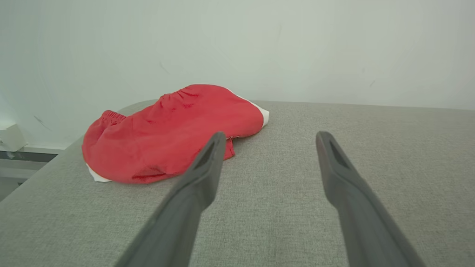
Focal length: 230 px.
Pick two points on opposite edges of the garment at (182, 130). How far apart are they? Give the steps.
Actual size ≈ 24.4 cm
Opposite edges: (84, 160), (259, 107)
Size in the image = √((259 − 84)² + (160 − 107)²) = 183 px
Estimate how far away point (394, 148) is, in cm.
32.3
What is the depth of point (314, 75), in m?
0.628
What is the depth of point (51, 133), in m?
0.740
